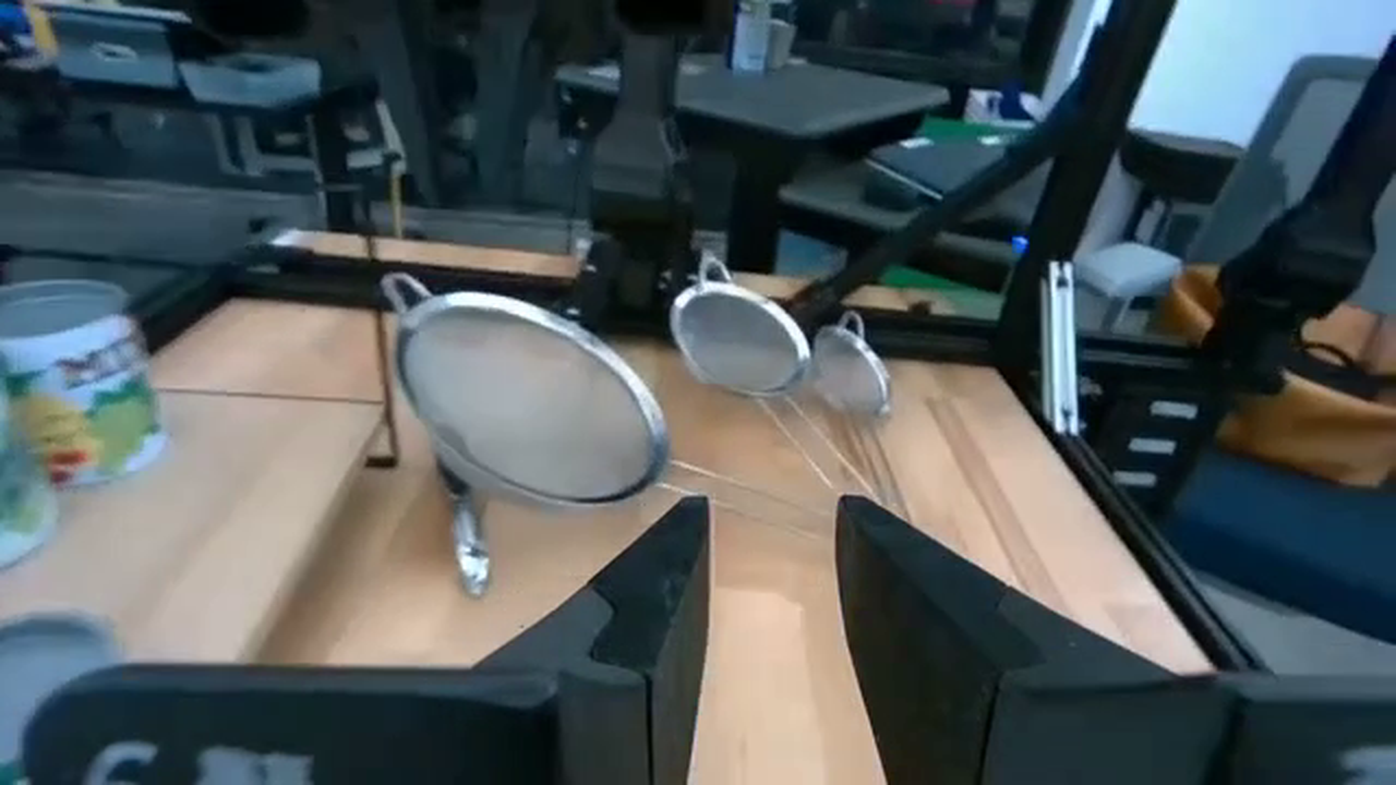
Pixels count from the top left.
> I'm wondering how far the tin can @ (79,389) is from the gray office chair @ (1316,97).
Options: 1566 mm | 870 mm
1566 mm
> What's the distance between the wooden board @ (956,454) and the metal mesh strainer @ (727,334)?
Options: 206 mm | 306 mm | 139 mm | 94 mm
206 mm
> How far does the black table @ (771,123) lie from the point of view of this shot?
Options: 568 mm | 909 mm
909 mm
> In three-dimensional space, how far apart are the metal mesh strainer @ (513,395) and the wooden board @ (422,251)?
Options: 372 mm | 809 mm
372 mm
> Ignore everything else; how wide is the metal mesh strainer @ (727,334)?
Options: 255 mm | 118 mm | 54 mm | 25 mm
118 mm
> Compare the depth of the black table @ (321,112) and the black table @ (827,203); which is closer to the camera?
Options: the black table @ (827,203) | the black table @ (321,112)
the black table @ (827,203)
